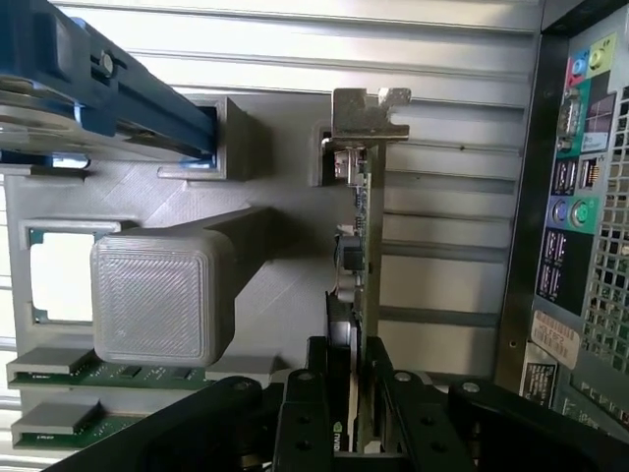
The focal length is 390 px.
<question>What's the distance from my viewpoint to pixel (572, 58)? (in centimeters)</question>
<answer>It's about 18.5 cm away.</answer>
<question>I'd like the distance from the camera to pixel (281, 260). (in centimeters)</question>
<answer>The depth is 22.1 cm.</answer>
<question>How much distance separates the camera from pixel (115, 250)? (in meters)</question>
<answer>It's 0.080 m away.</answer>
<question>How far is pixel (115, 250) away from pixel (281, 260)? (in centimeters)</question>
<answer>Roughly 14.4 cm in a straight line.</answer>
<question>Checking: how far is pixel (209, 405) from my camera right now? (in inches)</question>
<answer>It's roughly 3.6 in from the lens.</answer>
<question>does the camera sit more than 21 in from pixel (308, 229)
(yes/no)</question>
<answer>No.</answer>
